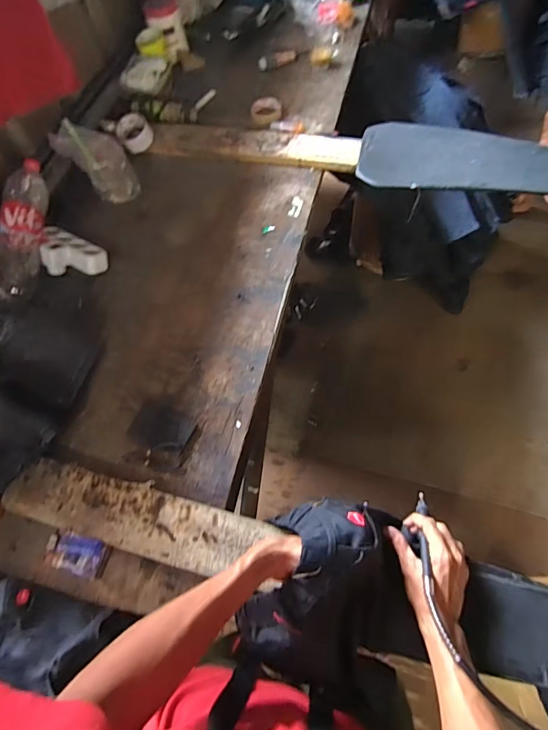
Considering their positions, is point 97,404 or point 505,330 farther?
point 505,330

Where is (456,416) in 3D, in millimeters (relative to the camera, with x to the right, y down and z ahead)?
(678, 193, 1593)

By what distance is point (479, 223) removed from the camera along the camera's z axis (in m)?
1.408

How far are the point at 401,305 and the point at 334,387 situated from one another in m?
0.411

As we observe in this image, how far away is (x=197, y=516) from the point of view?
692 mm

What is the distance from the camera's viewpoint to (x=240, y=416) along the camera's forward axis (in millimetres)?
791

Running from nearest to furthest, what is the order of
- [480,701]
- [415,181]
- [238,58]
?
[480,701] → [415,181] → [238,58]

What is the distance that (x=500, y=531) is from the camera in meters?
1.431

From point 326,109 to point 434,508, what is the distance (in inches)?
51.24

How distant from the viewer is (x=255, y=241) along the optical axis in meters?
0.982

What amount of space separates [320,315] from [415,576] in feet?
4.291

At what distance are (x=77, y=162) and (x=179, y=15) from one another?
662 mm

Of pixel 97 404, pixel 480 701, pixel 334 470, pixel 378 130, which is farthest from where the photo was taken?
pixel 334 470

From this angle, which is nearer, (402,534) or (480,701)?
(480,701)

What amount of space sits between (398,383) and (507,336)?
504 mm

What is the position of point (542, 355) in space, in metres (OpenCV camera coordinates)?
(1.035, -0.035, 1.650)

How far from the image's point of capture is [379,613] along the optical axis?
0.576 m

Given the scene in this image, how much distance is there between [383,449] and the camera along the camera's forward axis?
1552mm

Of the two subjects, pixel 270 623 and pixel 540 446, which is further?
pixel 540 446

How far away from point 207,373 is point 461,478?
3.697 feet

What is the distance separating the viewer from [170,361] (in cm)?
85.7

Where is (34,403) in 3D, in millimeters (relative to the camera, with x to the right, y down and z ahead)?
(-428, 69, 765)

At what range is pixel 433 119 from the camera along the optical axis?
1432 millimetres
